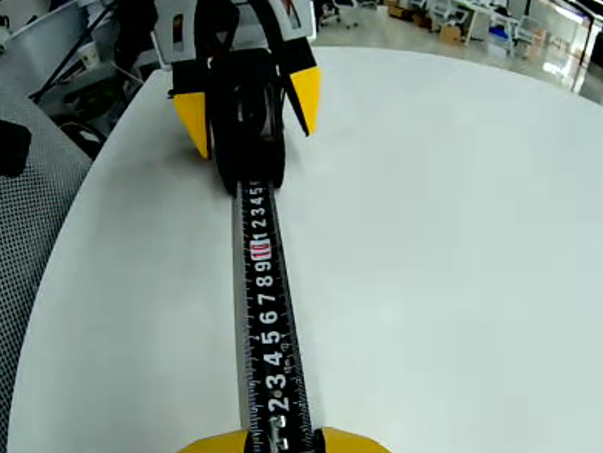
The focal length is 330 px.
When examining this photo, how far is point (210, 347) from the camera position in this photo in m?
0.15

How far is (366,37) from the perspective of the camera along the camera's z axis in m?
3.00

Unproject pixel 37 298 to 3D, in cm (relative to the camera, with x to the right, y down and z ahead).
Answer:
(-17.7, 4.2, 16.3)

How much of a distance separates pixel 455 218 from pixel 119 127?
0.35 m

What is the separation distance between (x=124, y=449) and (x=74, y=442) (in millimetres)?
31

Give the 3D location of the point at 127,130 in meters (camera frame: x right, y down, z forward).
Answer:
(-0.187, -0.111, 0.310)

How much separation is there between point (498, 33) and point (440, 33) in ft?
3.00

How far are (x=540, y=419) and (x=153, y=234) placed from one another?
0.832 feet

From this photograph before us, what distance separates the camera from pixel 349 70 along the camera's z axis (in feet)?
1.31

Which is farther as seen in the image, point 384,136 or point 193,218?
point 384,136

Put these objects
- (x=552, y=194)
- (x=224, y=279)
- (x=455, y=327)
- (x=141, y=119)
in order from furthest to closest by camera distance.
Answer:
(x=141, y=119) > (x=552, y=194) > (x=224, y=279) > (x=455, y=327)

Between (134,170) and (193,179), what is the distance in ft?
0.21

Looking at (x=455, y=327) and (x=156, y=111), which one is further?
(x=156, y=111)

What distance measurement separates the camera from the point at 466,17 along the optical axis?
117.61 inches

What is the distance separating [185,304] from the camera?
162mm

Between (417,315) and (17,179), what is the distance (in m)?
0.32

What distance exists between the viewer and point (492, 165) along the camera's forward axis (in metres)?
0.25

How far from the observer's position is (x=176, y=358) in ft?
0.46

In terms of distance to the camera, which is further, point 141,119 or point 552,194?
point 141,119

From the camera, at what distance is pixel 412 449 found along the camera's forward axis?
0.11 meters

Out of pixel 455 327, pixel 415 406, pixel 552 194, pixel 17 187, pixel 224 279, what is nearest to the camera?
pixel 415 406

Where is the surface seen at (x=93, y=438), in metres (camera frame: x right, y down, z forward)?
(-0.100, 0.098, 0.108)

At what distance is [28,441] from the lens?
0.10 meters
